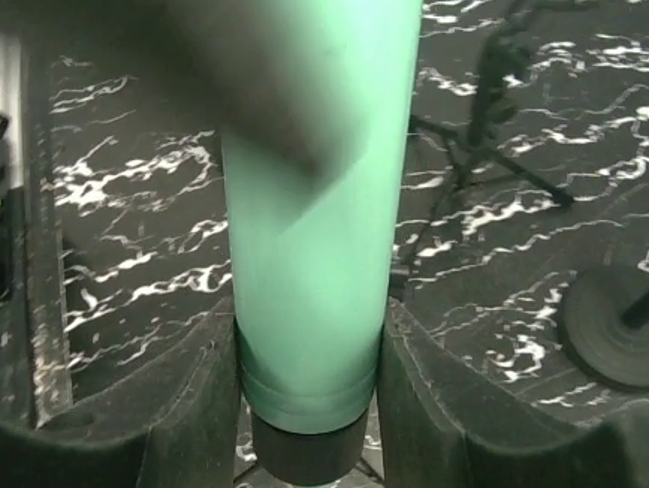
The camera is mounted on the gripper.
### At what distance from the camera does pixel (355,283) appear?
Pixel (355,283) sits about 4.2 inches away.

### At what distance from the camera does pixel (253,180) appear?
Pixel (253,180) sits about 3.8 inches away.

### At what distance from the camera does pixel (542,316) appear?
Pixel (542,316) sits about 19.8 inches away.

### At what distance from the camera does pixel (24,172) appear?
Pixel (24,172) sits about 24.0 inches away.

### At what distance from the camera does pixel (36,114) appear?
Pixel (36,114) sits about 25.3 inches away.

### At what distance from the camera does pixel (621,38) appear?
Pixel (621,38) sits about 25.3 inches away.

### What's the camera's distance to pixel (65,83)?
Estimated at 26.1 inches.

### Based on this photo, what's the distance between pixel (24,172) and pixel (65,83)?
I get 4.8 inches.

